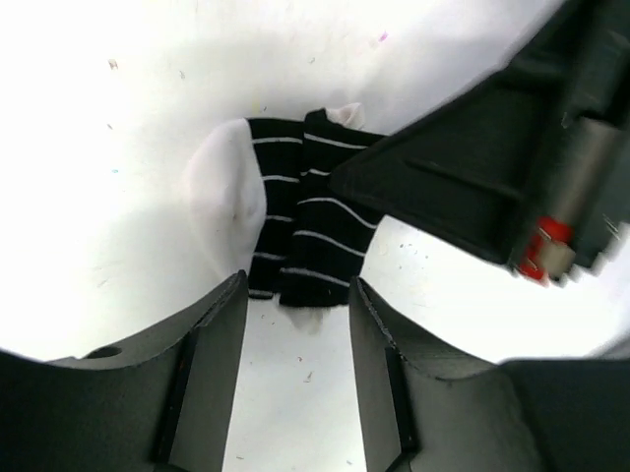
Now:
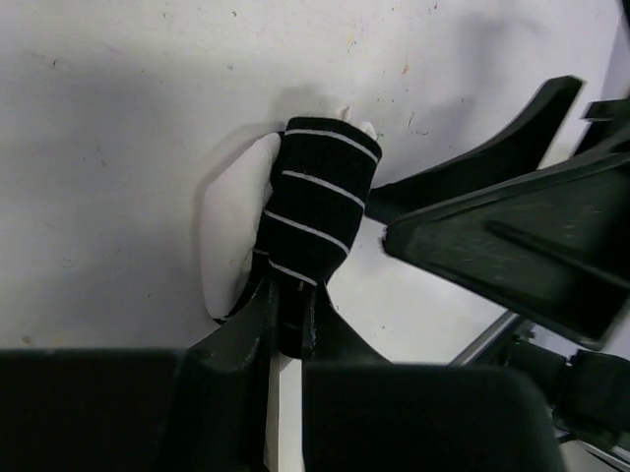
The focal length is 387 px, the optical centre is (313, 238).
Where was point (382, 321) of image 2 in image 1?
hidden
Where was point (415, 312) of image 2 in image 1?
hidden
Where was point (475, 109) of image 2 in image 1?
hidden
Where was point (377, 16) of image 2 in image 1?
[292, 73]
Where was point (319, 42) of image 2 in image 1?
[216, 121]
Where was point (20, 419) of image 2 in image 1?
on the gripper
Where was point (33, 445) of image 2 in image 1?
on the gripper
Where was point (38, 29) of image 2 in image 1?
out of view
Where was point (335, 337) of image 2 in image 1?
on the gripper
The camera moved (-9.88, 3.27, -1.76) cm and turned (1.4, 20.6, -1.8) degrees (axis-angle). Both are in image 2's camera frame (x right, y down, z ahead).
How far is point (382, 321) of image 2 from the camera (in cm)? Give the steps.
Match in image 1: hidden, so can't triangulate
Estimated depth ≈ 25.3 cm
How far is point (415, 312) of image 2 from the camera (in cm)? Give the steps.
Match in image 1: hidden, so can't triangulate
Estimated depth ≈ 28.3 cm
